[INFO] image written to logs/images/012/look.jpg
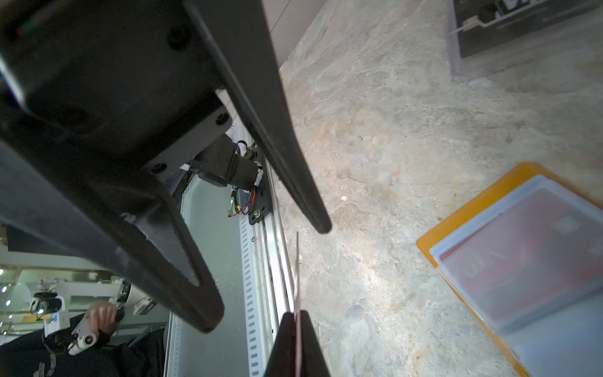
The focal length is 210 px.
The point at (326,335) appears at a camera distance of 26.7 cm.
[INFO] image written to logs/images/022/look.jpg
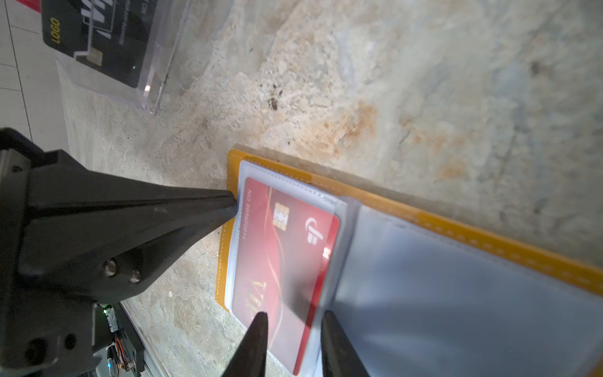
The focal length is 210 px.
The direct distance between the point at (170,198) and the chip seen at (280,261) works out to 6.0 cm.
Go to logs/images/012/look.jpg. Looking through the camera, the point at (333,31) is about 41.3 cm away.
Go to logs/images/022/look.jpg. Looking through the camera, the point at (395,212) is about 7.6 cm away.
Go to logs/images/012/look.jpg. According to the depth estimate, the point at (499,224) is 16.7 cm from the camera.
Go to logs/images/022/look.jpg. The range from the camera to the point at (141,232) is 9.0 cm.
